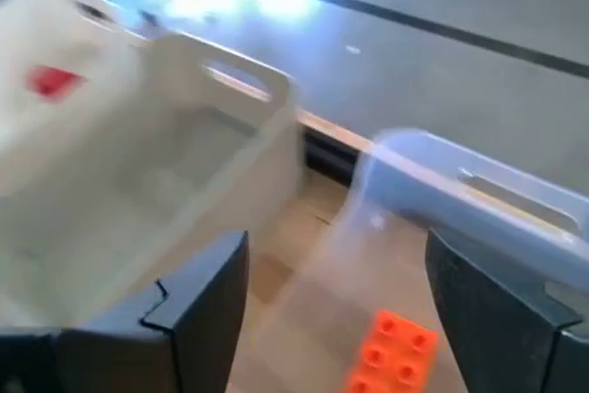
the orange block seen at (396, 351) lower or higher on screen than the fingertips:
lower
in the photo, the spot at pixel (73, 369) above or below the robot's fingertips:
below
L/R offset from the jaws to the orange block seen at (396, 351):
right 3cm
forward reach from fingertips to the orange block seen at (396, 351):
6cm
